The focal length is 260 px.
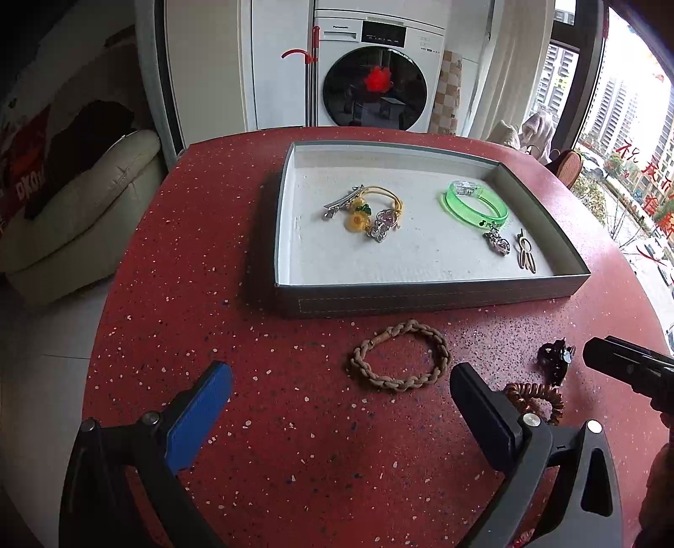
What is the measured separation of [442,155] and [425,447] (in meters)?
0.319

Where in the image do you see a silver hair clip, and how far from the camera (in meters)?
(342,201), 0.232 meters

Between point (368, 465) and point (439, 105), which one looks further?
point (439, 105)

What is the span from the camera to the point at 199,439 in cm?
7.2

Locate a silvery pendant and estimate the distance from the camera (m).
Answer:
(381, 224), 0.213 m

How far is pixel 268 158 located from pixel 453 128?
131.6cm

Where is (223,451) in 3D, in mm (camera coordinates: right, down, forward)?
(-66, 93, 116)

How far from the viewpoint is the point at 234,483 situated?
0.347ft

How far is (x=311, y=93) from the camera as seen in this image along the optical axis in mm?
779

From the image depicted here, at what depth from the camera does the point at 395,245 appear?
8.33 inches

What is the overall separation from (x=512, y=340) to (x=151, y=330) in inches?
10.85

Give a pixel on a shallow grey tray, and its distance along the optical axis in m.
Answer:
(430,297), 0.160 m

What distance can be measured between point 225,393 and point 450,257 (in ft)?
0.637

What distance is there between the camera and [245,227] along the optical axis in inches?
8.84

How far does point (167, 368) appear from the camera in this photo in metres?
0.143

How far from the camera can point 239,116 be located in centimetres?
72.3

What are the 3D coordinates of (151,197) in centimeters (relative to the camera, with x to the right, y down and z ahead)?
(-69.4, -33.5, 72.8)

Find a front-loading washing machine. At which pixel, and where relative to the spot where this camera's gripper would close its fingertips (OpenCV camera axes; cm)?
[379,76], offset (18.0, -98.5, 74.1)

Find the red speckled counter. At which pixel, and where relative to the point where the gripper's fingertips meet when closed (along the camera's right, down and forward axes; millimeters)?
[261,329], offset (-51, -8, 35)

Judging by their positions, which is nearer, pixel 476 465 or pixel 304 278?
pixel 476 465

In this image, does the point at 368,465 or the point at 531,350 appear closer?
the point at 368,465

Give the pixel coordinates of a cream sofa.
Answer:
(84, 202)

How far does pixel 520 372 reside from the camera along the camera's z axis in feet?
0.493
